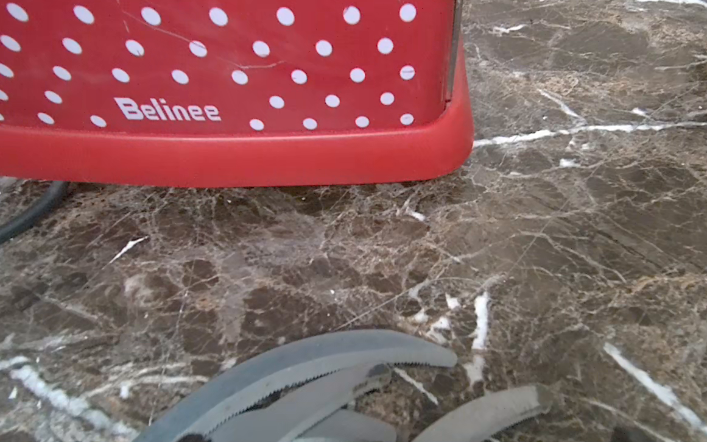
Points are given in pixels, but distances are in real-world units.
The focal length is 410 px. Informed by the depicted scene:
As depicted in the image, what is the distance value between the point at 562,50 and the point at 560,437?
0.249 metres

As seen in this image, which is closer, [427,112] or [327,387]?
[327,387]

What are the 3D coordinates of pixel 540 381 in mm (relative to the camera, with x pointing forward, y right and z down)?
(157, 77, 61)

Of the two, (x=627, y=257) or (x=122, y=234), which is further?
(x=122, y=234)

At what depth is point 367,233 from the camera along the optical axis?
20.8cm

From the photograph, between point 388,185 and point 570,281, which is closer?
point 570,281

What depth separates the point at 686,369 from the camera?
0.152m

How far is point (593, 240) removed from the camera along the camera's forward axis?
0.190 m

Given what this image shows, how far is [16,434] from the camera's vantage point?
6.80 inches

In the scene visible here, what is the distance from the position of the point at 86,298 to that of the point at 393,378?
14.3 cm

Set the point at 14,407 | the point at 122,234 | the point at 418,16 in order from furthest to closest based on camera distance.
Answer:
1. the point at 122,234
2. the point at 14,407
3. the point at 418,16

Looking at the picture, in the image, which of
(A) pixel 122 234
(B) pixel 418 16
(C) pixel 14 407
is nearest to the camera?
(B) pixel 418 16

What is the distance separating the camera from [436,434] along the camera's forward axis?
14.7cm

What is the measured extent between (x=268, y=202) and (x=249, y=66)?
0.240 ft

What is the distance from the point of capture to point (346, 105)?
0.183m

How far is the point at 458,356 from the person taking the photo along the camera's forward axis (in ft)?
0.549

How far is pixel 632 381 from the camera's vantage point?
0.152m

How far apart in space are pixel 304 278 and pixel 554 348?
115 millimetres

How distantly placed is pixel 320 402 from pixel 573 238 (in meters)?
0.139

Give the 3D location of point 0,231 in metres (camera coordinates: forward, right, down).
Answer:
(0.224, -0.167, 0.005)

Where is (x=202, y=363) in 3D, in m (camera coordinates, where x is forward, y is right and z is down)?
(0.180, -0.061, 0.055)

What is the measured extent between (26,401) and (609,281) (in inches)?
9.81

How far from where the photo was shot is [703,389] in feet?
0.480
